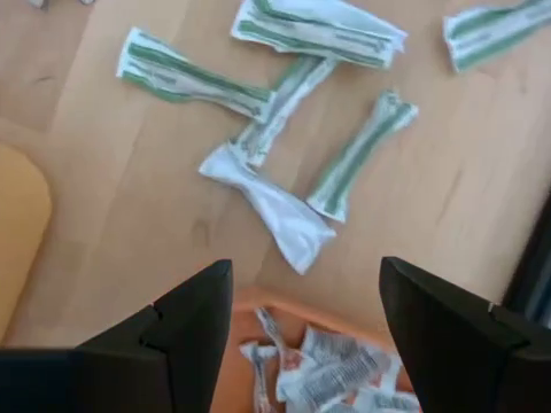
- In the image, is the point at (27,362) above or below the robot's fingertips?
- In the image, the point at (27,362) is below the robot's fingertips.
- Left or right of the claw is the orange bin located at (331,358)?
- Looks like right.
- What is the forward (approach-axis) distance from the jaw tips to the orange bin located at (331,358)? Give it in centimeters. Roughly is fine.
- Around 8cm forward.
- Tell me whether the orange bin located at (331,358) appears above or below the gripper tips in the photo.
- The orange bin located at (331,358) appears below the gripper tips in the photo.
